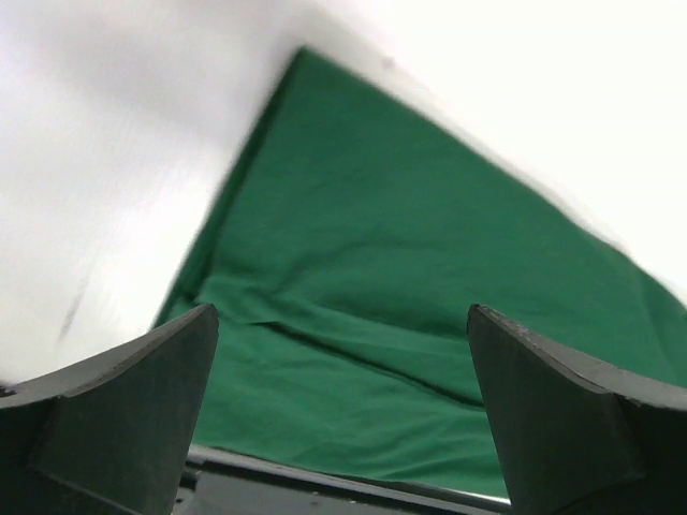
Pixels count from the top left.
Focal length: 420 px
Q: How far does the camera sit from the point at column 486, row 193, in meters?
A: 0.241
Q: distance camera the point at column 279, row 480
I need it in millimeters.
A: 348
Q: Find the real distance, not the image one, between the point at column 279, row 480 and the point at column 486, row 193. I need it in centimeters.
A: 27.9
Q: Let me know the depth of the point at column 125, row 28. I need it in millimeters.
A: 176
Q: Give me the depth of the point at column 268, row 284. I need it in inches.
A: 9.8
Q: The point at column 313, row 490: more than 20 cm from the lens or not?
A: yes
